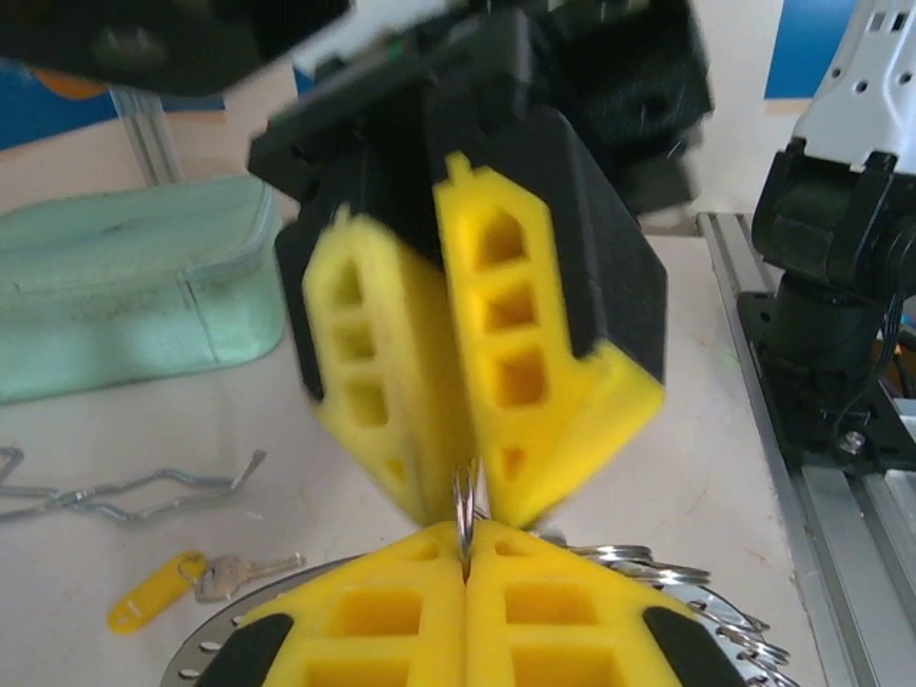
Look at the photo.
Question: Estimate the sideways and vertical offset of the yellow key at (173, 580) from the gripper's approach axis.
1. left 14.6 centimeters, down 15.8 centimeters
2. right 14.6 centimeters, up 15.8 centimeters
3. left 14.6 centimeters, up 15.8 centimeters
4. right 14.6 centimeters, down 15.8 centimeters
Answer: 1

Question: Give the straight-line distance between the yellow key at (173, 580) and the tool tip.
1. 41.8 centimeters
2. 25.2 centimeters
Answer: 2

